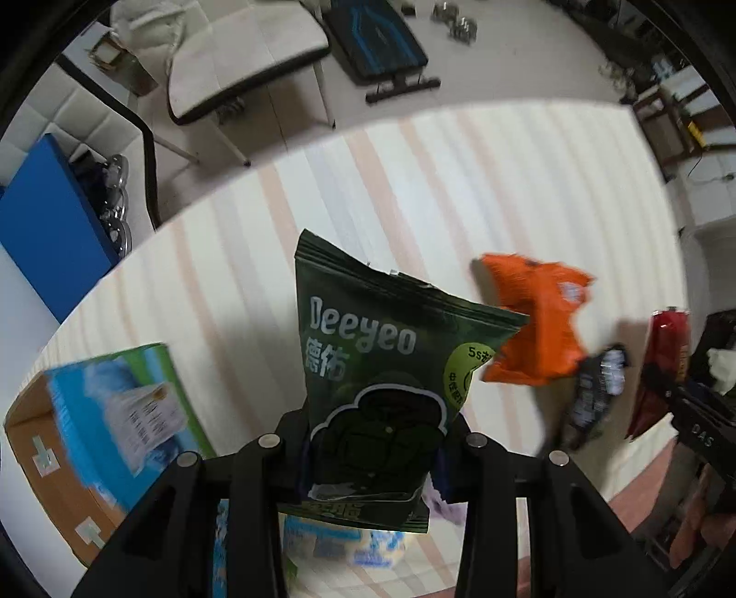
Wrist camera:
estimated depth of the dark green Deeyeo snack bag at pixel (382, 368): 70 mm
d(the dark green Deeyeo snack bag at pixel (382, 368), the spot at (389, 446)): 26 mm
sensor-to-spot at (381, 475) distance: 78 mm
